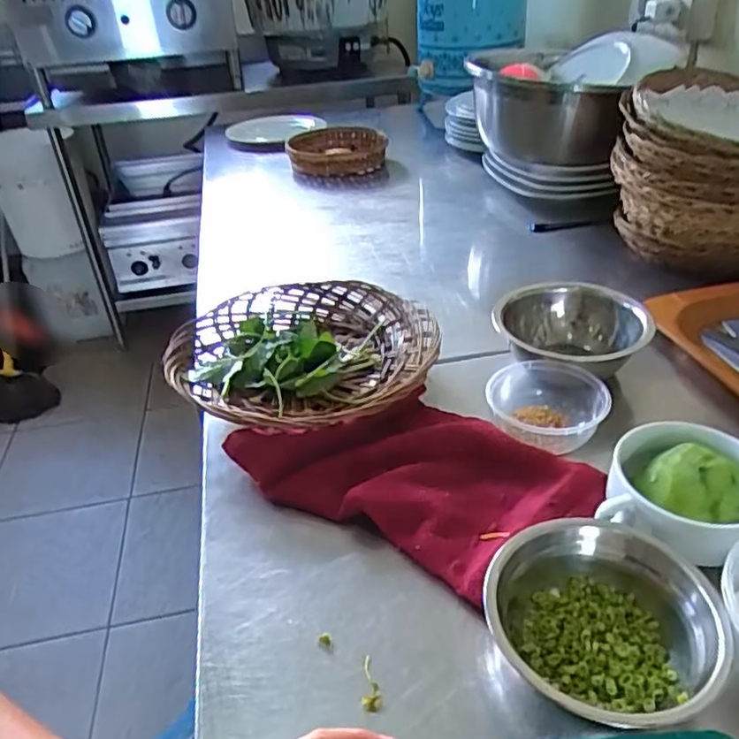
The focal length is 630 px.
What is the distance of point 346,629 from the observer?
39.9cm

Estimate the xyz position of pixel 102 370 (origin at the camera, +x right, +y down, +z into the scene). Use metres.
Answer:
(-0.886, 0.004, 2.104)

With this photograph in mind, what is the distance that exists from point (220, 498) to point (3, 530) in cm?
146.6

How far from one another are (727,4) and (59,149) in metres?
1.87

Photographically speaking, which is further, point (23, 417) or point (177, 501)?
point (23, 417)

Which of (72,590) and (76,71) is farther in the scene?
(76,71)

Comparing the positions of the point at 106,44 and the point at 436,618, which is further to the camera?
the point at 106,44

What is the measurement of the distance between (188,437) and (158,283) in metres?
0.59

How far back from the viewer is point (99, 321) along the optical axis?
2.31 m

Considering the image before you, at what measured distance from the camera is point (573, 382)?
557 mm

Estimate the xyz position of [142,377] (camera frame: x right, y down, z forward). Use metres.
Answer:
(-0.742, 0.027, 2.069)

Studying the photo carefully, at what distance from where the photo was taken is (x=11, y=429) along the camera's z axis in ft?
6.61

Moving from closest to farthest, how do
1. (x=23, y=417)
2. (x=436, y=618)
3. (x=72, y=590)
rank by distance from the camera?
(x=436, y=618) < (x=72, y=590) < (x=23, y=417)

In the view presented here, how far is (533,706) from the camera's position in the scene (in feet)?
1.16

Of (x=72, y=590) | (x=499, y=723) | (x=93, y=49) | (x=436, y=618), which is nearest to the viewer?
(x=499, y=723)

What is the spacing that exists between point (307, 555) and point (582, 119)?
87.6 cm

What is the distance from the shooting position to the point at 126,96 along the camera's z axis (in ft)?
6.40

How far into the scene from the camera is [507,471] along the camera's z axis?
487 mm

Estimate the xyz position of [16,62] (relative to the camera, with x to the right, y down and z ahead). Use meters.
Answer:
(-1.123, -0.977, 2.012)

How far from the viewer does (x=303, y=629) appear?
401 millimetres

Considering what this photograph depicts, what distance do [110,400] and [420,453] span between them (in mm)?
1778

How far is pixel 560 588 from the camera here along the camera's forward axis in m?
0.41

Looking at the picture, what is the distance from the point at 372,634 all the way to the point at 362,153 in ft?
3.32
